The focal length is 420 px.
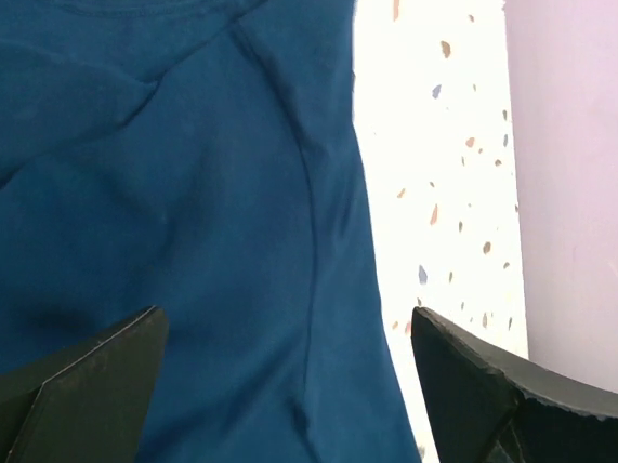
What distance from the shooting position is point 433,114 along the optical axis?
35.3cm

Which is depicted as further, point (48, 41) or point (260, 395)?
point (260, 395)

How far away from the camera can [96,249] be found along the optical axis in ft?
0.589

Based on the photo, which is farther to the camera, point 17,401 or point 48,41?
point 48,41

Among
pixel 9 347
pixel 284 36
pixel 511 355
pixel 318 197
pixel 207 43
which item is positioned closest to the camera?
pixel 511 355

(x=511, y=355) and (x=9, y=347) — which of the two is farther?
(x=9, y=347)

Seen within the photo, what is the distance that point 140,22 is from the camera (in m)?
0.187

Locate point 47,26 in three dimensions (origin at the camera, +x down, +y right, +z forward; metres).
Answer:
(-0.079, -0.101, 0.164)

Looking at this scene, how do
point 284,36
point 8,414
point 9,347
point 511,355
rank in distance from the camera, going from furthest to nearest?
point 284,36 → point 9,347 → point 511,355 → point 8,414

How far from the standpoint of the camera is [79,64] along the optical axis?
0.173 meters

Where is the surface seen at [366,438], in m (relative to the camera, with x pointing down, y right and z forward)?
(0.160, 0.044, 0.319)

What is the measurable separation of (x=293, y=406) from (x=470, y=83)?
12.61 inches

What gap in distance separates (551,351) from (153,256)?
1.942 ft

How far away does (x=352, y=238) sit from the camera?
292 mm

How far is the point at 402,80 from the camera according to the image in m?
0.320

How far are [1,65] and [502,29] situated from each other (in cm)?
43.7

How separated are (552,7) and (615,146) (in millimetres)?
161

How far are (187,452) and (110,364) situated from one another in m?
0.140

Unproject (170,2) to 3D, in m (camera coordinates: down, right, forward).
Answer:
(-0.105, -0.064, 0.195)

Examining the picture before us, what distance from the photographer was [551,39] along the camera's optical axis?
451 mm

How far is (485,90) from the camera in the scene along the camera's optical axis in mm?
413

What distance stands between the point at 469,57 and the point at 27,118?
35.8cm

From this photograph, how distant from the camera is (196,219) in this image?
211 mm
